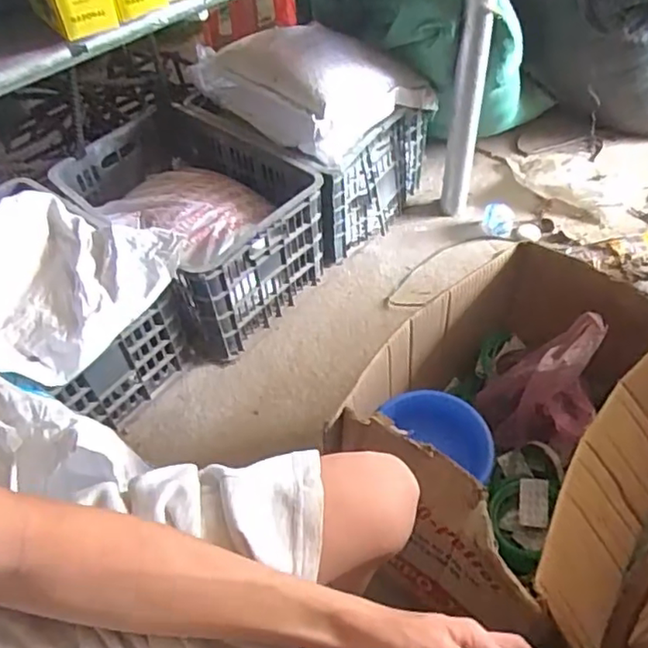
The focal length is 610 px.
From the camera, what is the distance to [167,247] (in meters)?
0.999

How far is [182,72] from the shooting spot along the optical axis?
1.617 metres

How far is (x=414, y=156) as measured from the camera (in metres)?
1.483

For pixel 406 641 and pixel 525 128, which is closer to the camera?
pixel 406 641

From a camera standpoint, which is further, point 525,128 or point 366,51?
point 525,128

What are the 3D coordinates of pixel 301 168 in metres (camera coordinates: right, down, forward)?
(-0.045, -0.318, 1.245)

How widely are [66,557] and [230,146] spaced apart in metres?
1.080

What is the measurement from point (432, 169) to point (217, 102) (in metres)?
0.595

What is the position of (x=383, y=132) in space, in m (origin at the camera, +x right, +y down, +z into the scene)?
(0.127, -0.412, 1.306)

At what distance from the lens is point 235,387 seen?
123.2cm

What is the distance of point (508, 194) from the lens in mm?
1569

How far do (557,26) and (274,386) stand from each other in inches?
41.54

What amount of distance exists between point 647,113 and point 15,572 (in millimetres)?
1760

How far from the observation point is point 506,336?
105.8 cm

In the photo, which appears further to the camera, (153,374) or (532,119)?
(532,119)

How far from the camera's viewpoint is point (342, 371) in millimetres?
1241

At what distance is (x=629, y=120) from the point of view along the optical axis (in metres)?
1.625

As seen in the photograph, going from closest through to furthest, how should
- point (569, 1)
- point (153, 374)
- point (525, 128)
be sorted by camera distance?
1. point (153, 374)
2. point (569, 1)
3. point (525, 128)

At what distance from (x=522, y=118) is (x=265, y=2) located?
1202 mm

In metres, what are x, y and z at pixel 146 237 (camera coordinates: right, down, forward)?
(-0.295, -0.144, 1.014)

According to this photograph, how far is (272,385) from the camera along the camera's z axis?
1229 millimetres

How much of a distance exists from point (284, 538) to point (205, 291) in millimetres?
712

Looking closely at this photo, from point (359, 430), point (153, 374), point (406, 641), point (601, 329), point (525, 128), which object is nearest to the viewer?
point (406, 641)
